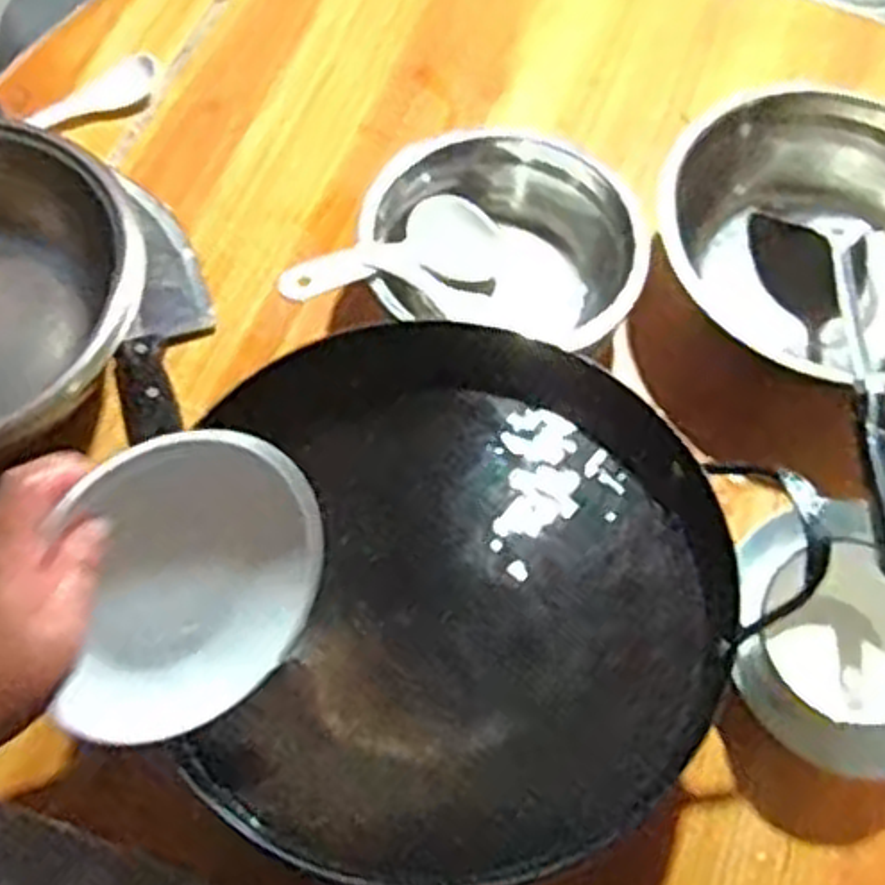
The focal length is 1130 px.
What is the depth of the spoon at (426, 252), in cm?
77.4
